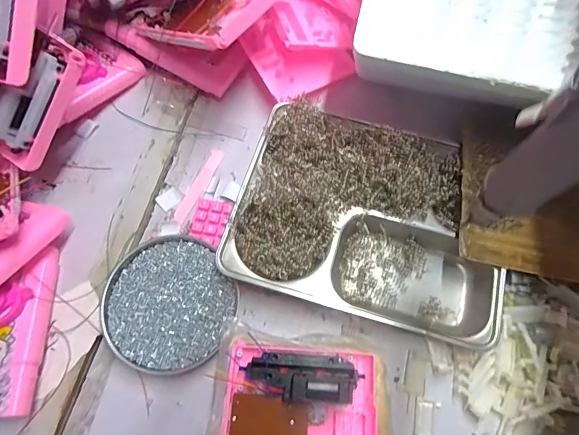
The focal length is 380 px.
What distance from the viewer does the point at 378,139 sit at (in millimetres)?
413

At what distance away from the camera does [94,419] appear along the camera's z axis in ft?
1.230

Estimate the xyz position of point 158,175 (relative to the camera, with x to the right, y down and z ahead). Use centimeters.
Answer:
(-15.6, -5.0, 45.8)

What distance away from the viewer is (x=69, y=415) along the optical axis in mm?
375

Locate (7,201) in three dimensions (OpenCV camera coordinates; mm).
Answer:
(-257, -15, 353)

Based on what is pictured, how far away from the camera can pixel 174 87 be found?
19.25 inches

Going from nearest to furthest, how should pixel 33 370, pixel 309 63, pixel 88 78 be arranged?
pixel 33 370 < pixel 88 78 < pixel 309 63

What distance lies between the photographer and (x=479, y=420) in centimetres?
36.7

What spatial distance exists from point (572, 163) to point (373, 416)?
0.259 metres

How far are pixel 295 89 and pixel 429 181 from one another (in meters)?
0.200

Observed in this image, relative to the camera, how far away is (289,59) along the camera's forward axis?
490 millimetres

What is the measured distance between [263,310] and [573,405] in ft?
1.011

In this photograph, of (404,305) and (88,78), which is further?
(88,78)

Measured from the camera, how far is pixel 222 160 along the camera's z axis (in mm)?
469

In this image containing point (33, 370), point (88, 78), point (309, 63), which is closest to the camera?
point (33, 370)

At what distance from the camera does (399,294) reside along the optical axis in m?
0.406

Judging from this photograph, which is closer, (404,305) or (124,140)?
(404,305)

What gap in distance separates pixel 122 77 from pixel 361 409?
46.5 cm

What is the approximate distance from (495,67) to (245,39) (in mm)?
289

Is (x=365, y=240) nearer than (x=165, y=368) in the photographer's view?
No

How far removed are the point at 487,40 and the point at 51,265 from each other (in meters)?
0.467

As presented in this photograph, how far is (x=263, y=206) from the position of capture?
393 millimetres

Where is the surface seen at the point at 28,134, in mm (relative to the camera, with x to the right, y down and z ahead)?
(-257, -82, 381)
